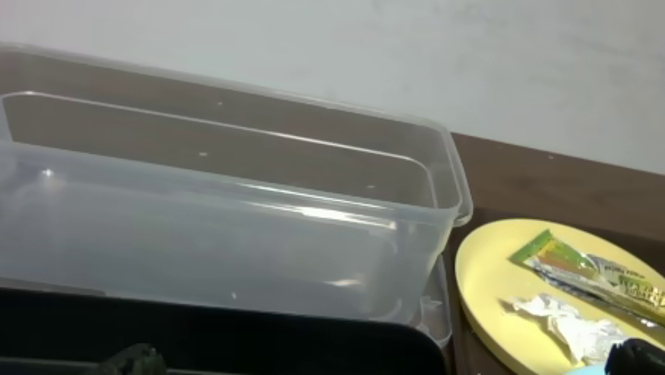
The camera sees point [50, 127] at a depth of 40 cm.
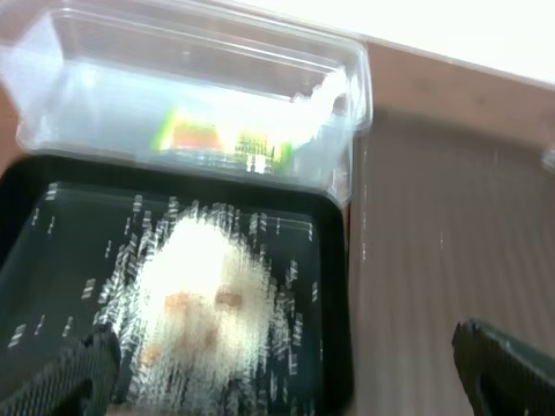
The camera sees point [160, 295] at a depth of 29 cm.
